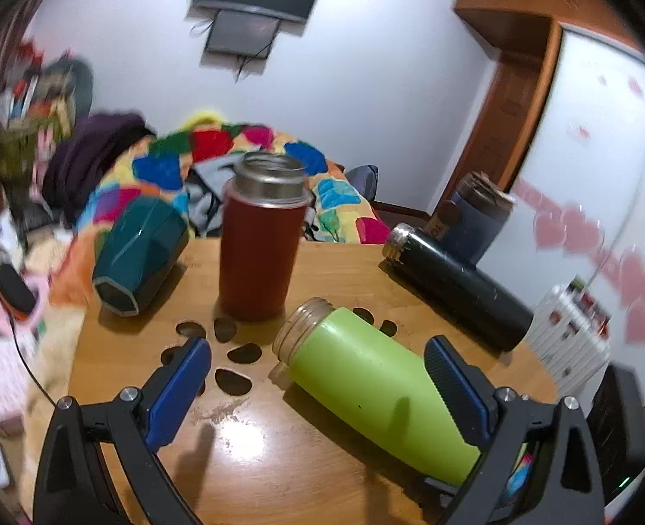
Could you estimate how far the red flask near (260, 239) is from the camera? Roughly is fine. 17 centimetres.
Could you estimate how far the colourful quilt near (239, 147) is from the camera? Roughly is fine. 72 centimetres.
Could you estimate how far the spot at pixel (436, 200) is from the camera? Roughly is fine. 255 centimetres.
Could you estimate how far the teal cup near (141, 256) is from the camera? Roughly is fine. 17 centimetres.
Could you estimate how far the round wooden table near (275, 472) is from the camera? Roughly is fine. 12 centimetres.
